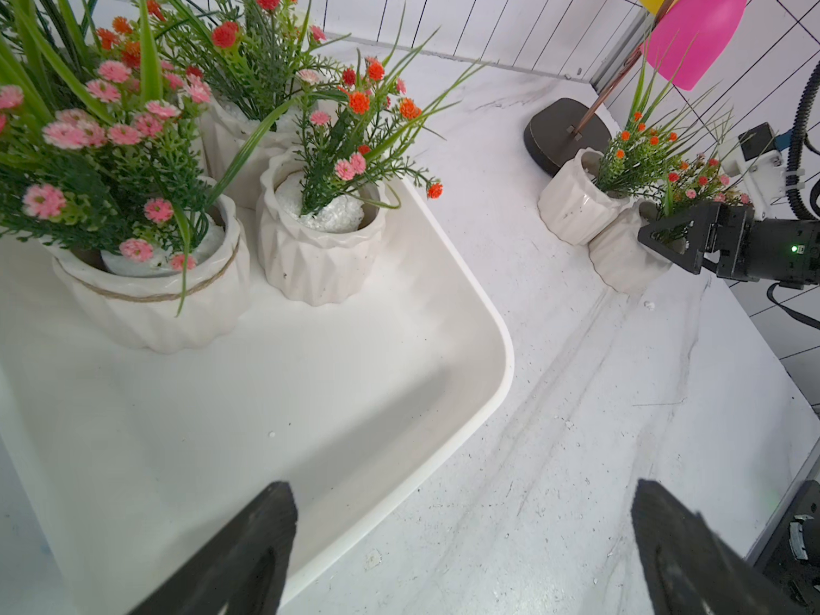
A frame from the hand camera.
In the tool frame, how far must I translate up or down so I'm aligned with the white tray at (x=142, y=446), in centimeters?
down: 8.5

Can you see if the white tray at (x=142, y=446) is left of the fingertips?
Yes

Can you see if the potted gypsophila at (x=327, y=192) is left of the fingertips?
Yes

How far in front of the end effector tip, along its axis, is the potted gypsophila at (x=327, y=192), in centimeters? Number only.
16.0

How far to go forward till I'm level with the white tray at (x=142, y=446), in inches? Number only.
3.5

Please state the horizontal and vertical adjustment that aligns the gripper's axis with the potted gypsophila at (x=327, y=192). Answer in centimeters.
left: 7.8; up: 3.8

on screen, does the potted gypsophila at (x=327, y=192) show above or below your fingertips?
Above

